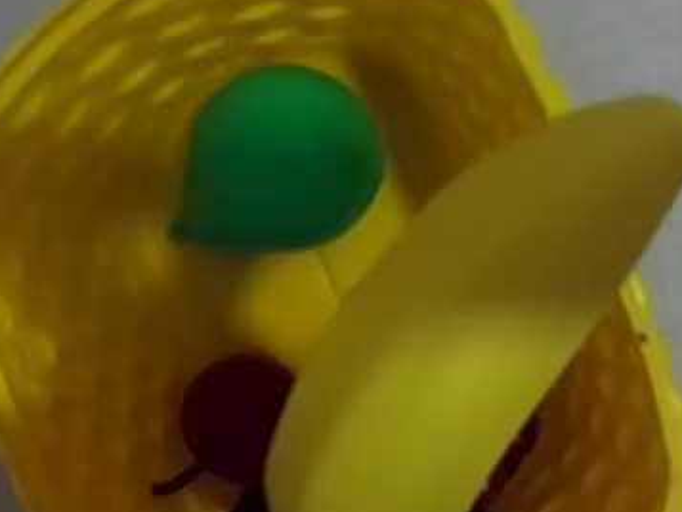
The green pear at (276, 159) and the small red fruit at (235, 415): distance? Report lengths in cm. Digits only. 9.2
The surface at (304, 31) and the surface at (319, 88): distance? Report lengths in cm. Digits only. 2.1
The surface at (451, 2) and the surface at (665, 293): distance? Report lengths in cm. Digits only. 15.6
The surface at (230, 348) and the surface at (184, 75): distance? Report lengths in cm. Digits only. 10.2
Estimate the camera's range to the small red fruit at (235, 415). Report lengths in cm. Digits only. 25.7
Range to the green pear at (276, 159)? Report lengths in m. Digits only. 0.232
